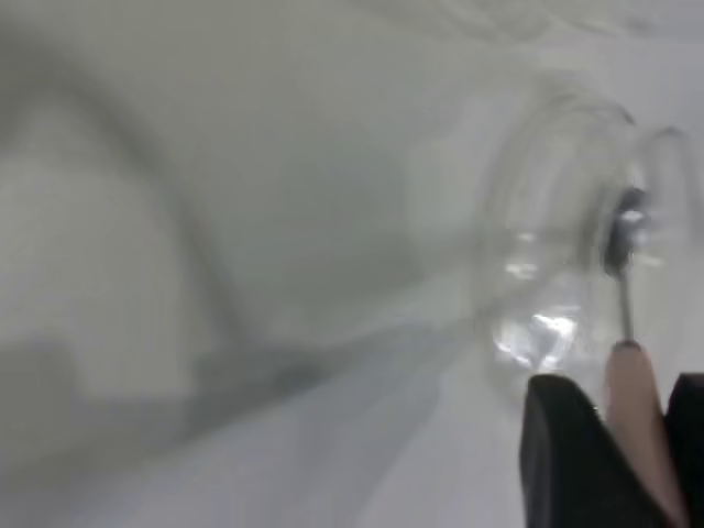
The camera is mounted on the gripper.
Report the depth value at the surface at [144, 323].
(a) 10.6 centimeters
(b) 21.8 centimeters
a
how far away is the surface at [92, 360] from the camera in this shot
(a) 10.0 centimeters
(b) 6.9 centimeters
a
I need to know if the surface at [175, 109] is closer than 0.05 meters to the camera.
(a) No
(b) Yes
a
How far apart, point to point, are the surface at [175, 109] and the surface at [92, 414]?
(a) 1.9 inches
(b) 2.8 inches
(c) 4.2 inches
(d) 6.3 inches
a
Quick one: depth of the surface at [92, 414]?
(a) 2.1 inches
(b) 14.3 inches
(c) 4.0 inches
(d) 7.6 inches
c
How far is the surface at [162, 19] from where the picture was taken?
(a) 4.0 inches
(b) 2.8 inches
a
